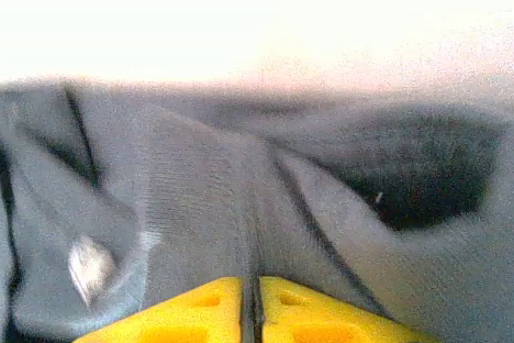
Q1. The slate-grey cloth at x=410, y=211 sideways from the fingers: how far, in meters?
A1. 0.039 right

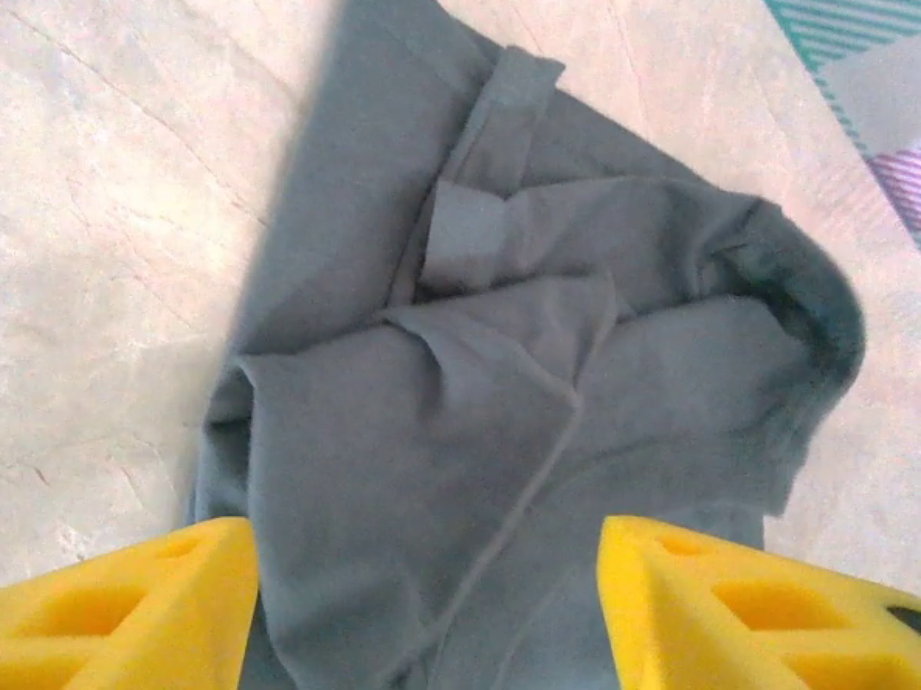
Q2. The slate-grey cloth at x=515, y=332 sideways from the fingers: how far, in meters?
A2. 0.031 right

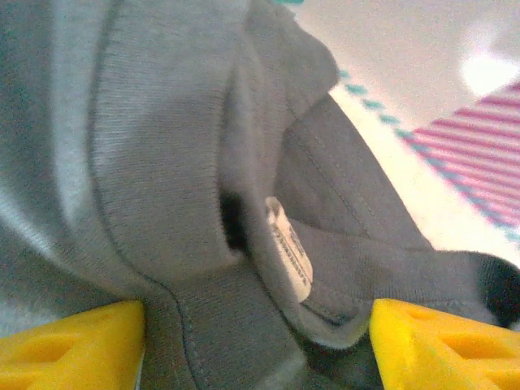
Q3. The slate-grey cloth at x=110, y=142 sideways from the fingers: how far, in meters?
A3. 0.032 left

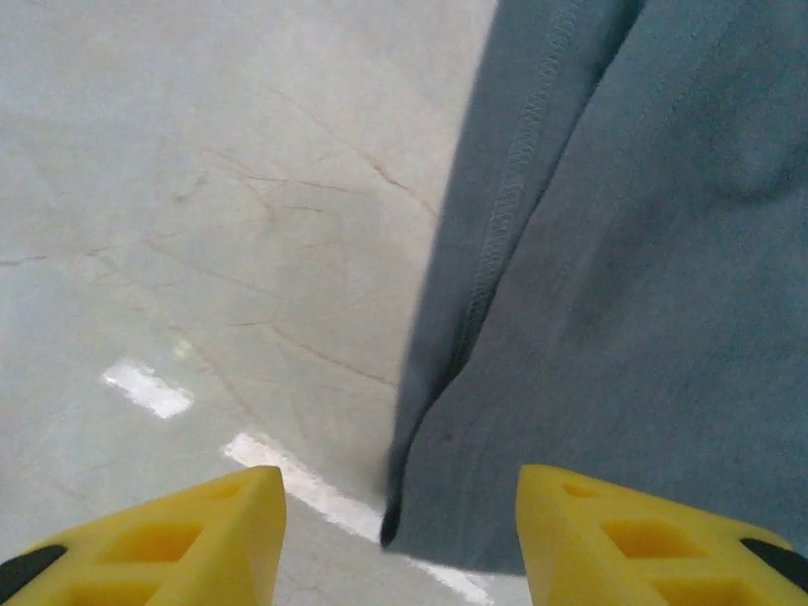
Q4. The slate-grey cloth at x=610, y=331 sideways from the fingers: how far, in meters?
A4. 0.065 right

